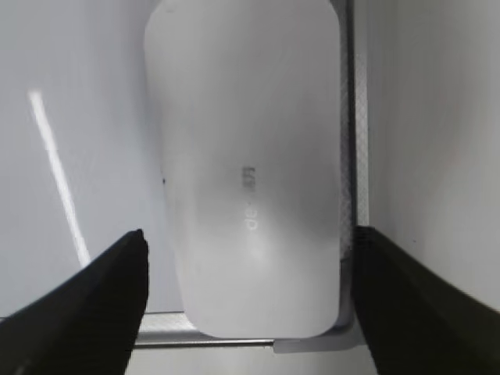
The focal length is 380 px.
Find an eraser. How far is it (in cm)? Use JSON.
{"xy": [246, 156], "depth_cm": 12.8}
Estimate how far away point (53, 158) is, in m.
0.170
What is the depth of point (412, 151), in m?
0.160
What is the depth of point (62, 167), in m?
0.171
